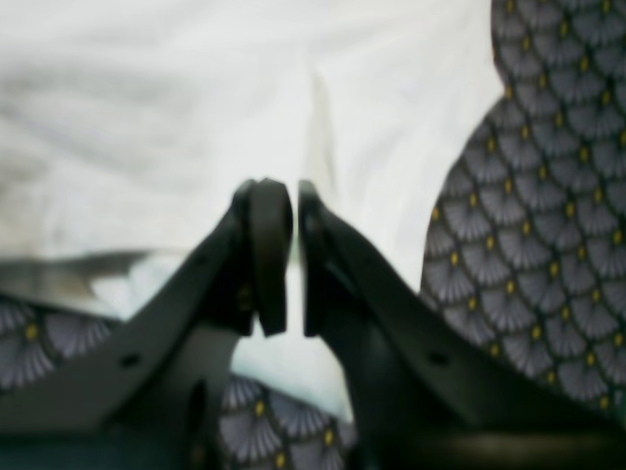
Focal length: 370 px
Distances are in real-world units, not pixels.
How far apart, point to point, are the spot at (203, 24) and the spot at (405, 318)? Looks like 7.8 inches.
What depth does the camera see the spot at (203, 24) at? Estimated at 7.8 inches.
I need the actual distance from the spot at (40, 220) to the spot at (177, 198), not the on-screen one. 2.5 inches
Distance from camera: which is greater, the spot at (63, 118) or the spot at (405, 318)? Looks like the spot at (63, 118).
